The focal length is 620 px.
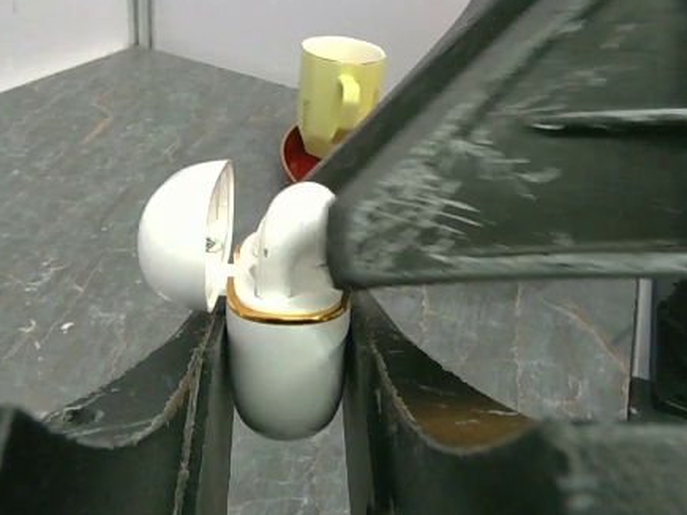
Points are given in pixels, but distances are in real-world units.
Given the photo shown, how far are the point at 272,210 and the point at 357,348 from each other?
28 mm

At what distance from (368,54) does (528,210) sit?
0.553 m

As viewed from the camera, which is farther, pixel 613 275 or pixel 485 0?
pixel 485 0

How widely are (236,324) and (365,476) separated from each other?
33mm

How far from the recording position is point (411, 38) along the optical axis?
76.2cm

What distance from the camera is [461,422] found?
0.250ft

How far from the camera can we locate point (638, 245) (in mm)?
99

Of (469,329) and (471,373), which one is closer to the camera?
(471,373)

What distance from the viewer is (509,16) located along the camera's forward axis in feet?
0.420

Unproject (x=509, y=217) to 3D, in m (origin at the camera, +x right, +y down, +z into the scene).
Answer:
(0.025, -0.006, 0.094)

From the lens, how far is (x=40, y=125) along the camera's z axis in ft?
2.091

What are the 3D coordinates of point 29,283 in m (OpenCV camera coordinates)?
(-0.228, 0.019, 0.435)

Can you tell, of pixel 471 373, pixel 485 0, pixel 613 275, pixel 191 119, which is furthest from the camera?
pixel 191 119

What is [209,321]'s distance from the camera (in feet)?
0.386

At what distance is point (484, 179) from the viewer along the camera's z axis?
92 mm

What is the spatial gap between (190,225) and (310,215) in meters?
0.020

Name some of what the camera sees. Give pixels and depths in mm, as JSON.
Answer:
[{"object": "charging case", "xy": [289, 384], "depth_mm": 108}]

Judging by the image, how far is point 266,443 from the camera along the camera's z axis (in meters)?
0.359
